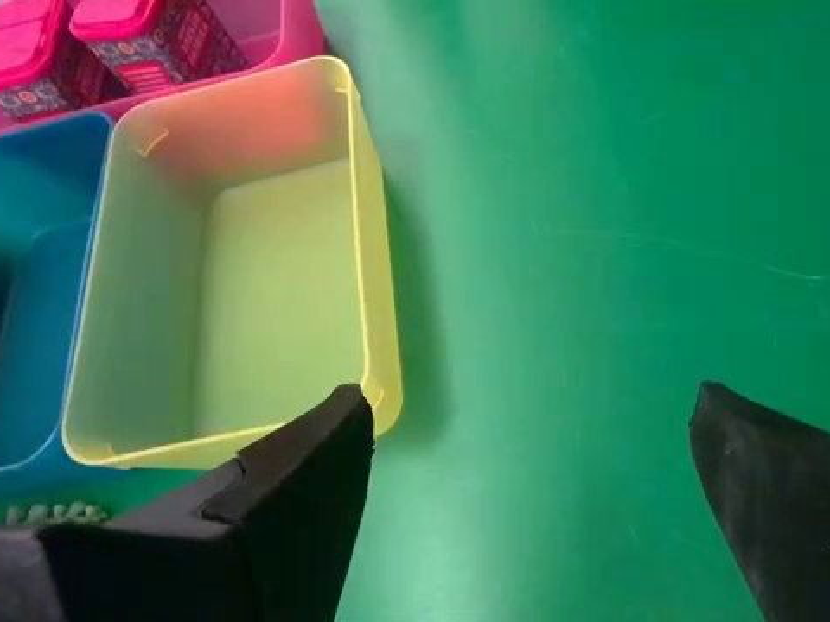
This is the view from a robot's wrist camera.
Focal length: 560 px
left or right the yellow tray seen at [217, 260] - left
the yellow tray seen at [217, 260] distance along gripper axis - 23.5cm
